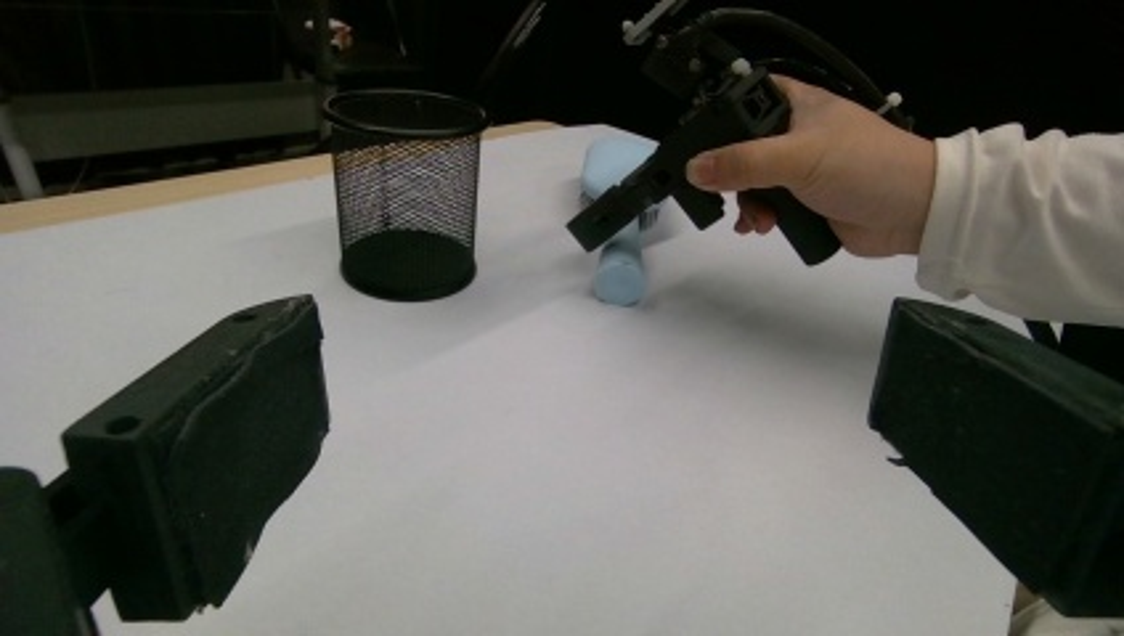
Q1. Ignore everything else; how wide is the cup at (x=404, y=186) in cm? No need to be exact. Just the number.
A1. 7

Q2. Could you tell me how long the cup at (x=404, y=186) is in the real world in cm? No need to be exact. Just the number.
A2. 13

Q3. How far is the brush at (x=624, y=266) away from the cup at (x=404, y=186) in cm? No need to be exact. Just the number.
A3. 14

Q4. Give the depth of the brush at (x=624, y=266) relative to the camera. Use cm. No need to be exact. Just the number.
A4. 35

